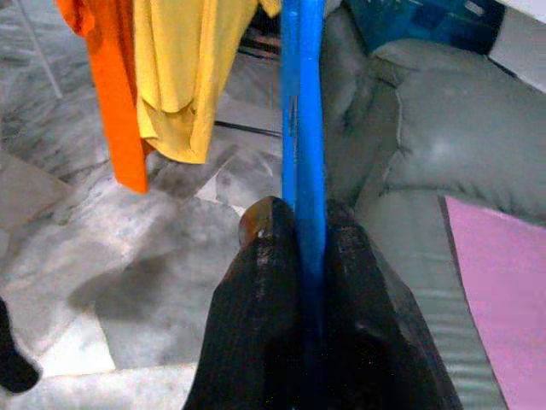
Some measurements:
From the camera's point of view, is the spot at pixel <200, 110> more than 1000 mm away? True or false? false
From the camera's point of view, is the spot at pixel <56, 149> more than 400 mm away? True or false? true
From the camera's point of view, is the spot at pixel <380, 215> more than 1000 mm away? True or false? false
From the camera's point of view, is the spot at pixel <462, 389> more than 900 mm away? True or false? false
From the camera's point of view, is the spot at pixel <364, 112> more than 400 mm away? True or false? true
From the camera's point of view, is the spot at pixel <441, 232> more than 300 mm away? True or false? true
